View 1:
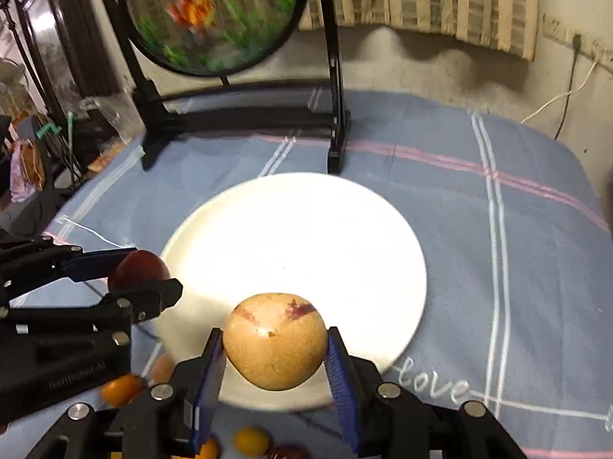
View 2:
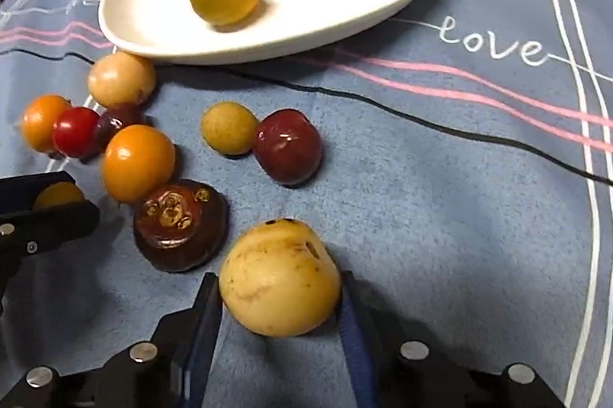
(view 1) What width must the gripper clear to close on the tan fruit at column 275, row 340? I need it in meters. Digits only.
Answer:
0.039
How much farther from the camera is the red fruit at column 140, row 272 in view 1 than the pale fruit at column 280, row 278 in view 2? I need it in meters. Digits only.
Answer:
0.059
